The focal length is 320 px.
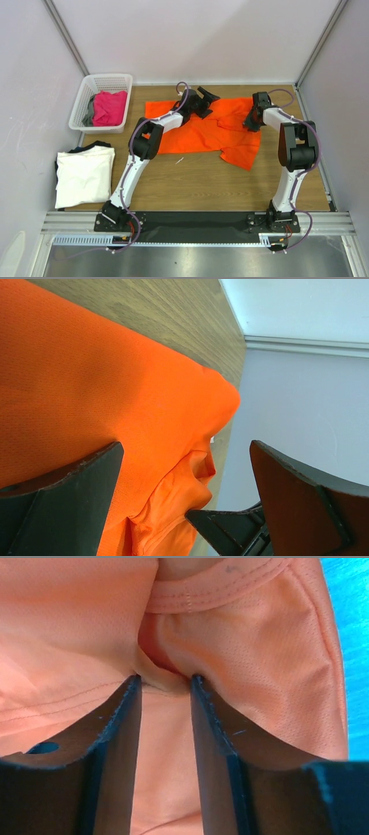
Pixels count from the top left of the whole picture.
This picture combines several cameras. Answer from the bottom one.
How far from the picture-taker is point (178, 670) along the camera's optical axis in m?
0.168

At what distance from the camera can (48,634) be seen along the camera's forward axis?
15.7 cm

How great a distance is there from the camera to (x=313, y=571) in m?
0.135

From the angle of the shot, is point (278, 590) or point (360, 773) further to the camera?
point (278, 590)

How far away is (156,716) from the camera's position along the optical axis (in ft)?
0.602

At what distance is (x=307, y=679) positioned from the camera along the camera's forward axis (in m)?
0.155

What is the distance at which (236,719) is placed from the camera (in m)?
0.102

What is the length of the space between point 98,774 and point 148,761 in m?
0.129

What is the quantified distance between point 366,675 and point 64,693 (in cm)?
16.7

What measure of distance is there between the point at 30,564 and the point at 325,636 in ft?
0.474

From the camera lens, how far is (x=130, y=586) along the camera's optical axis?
0.474ft

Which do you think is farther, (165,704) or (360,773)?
(165,704)

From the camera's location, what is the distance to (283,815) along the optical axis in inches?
1.81

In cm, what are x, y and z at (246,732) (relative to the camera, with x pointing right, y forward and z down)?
(1.8, 9.0, 1.0)

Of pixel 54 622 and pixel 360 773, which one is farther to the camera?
pixel 54 622

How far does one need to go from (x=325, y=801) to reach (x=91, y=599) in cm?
13.9

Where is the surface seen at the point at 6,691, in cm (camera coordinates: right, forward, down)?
(-11.5, 19.2, -0.4)
